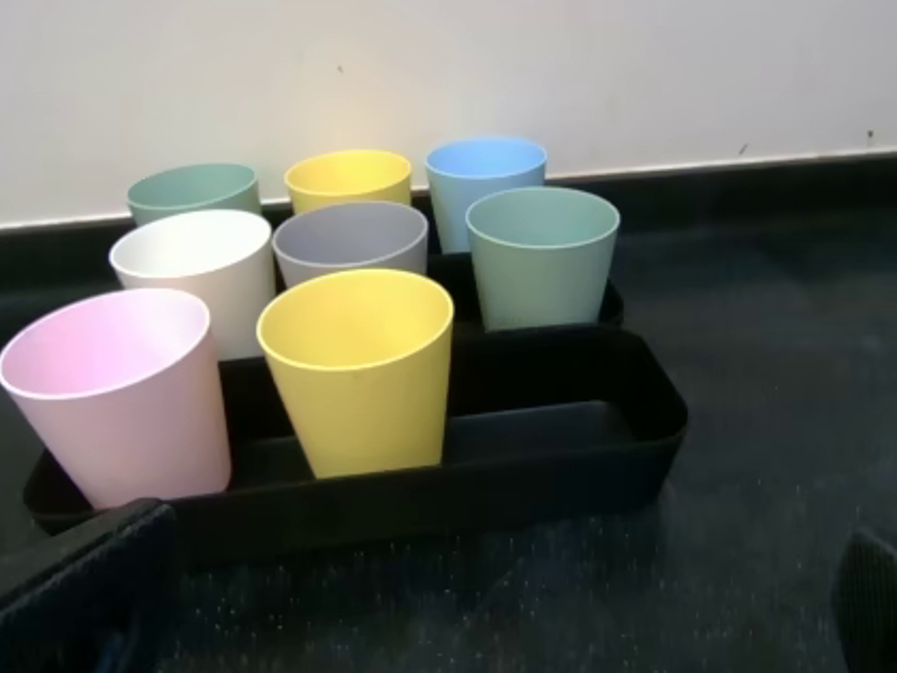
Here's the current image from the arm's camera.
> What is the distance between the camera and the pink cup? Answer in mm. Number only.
232
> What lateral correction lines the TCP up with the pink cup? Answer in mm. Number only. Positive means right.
-129
